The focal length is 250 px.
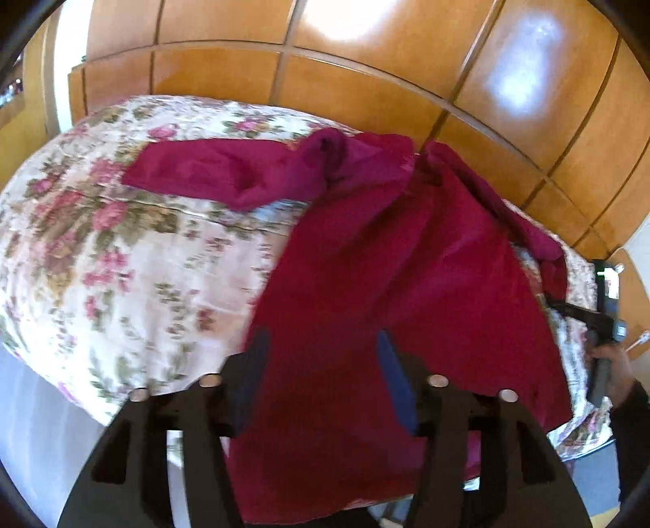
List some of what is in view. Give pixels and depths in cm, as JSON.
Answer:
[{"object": "wooden wardrobe", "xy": [366, 81], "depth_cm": 42.0}, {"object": "floral bedspread", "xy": [122, 260], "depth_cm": 17.2}]

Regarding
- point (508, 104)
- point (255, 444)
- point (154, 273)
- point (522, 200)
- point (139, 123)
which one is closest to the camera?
point (255, 444)

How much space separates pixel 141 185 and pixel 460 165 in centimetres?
45.7

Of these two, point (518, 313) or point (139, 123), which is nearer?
point (518, 313)

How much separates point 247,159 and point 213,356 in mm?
209

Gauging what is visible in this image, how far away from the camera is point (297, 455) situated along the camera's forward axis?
0.420ft

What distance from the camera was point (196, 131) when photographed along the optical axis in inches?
12.31

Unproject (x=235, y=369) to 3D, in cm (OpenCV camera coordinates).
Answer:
(-3.2, 3.5, 8.1)

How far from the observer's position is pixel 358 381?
0.17m

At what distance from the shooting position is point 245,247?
22.0 cm

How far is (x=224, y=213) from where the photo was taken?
23.8 centimetres

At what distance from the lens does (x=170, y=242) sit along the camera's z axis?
0.652ft

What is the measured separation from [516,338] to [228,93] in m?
0.73

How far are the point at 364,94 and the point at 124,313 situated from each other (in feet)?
1.87

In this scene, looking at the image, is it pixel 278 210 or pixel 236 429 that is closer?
pixel 236 429

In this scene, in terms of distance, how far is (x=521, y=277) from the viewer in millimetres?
279

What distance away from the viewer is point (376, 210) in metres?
0.26

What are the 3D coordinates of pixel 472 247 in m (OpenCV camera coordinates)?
(0.181, -0.029, 0.271)
